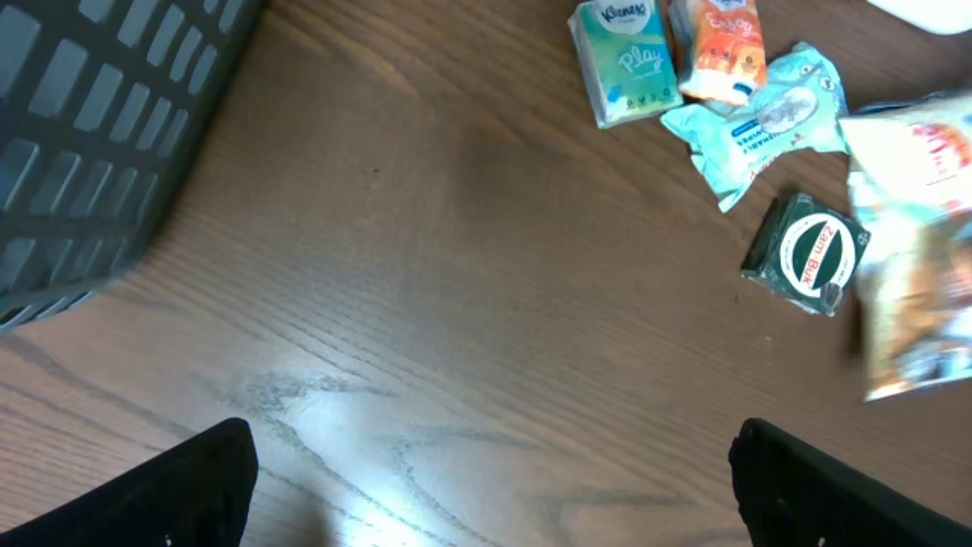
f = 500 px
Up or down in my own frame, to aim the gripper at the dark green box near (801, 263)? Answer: Down
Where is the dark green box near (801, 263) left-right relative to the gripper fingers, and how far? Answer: 20.6 centimeters right
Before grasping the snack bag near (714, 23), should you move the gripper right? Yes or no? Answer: Yes
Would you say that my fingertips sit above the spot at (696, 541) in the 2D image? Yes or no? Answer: Yes
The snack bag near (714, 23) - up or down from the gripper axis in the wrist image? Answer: Up
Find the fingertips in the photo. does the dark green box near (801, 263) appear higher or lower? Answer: Higher
